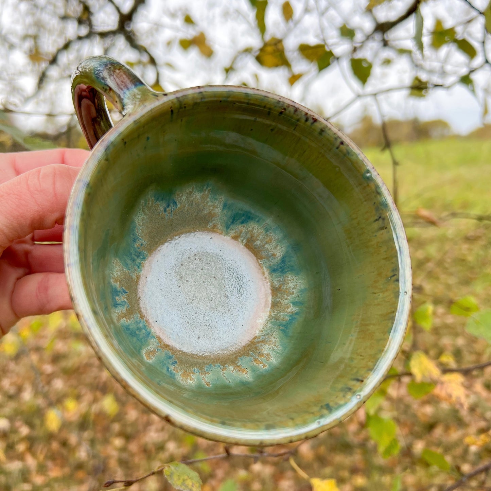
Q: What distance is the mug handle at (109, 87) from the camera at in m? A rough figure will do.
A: 0.15 m
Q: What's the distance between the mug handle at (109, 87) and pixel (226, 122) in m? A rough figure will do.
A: 0.04 m
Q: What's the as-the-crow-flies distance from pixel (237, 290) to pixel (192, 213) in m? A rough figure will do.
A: 0.03 m
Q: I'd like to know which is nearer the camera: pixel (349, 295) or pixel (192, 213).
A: Pixel (349, 295)
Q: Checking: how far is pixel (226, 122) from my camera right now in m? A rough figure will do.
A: 0.17 m
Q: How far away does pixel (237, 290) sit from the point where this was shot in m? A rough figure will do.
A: 0.20 m
